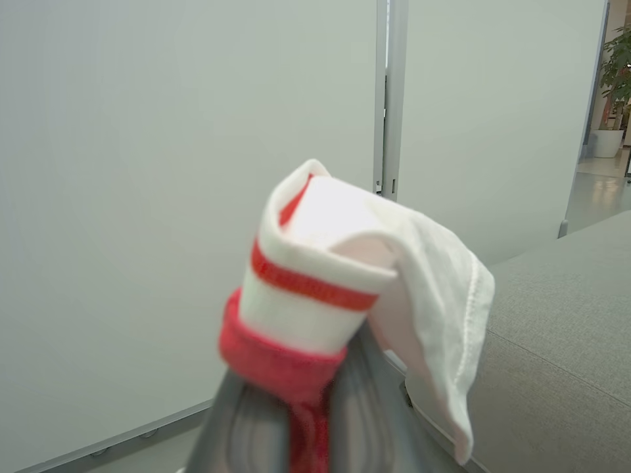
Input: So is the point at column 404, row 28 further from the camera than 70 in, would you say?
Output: No
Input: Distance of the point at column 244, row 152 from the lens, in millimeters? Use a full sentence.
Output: The estimated depth of the point at column 244, row 152 from the camera is 574 mm.
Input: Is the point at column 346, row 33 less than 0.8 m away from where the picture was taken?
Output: Yes
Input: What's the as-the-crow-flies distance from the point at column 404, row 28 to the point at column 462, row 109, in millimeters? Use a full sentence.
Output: The segment joining the point at column 404, row 28 and the point at column 462, row 109 has a length of 279 mm.
